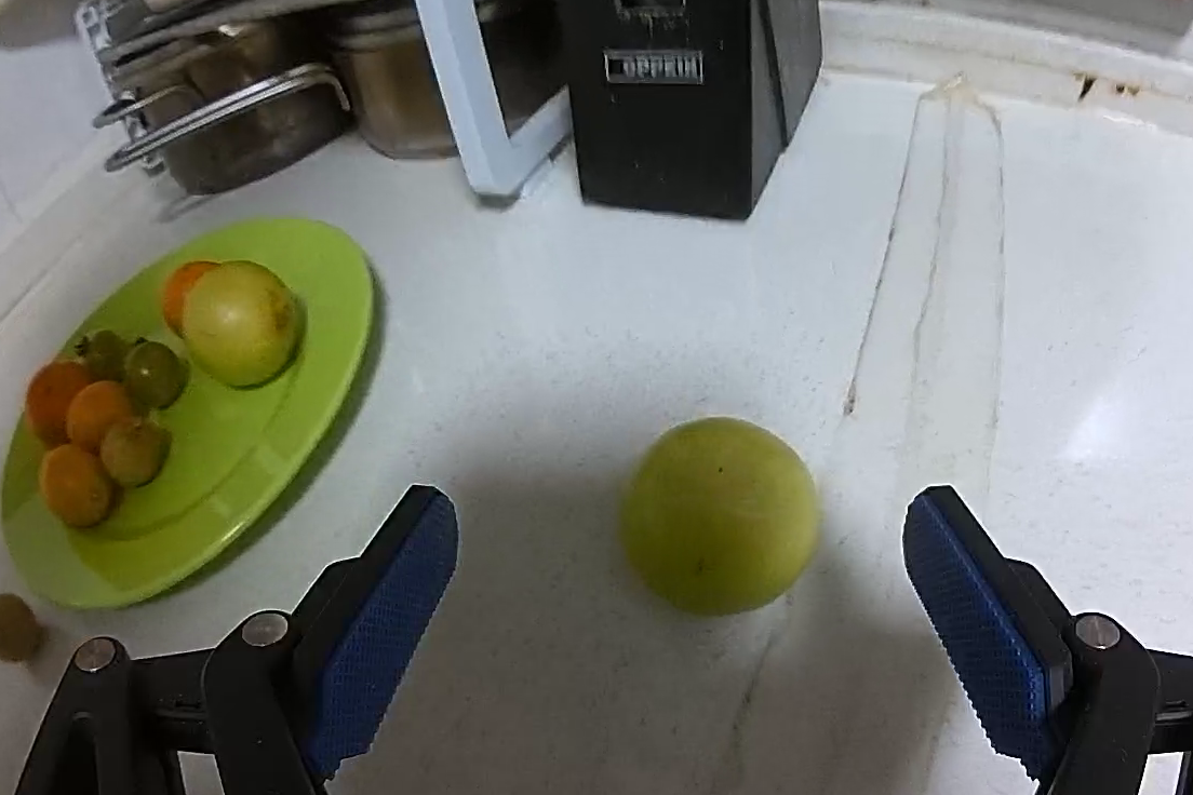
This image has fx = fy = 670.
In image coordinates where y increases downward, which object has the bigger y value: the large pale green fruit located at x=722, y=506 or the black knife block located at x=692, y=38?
the large pale green fruit
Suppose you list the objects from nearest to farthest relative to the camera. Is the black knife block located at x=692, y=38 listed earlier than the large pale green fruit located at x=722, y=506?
no
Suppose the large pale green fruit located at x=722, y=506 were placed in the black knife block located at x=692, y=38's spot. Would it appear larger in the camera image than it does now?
no
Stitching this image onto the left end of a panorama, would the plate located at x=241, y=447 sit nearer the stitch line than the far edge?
no
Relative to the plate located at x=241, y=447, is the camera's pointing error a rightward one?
yes
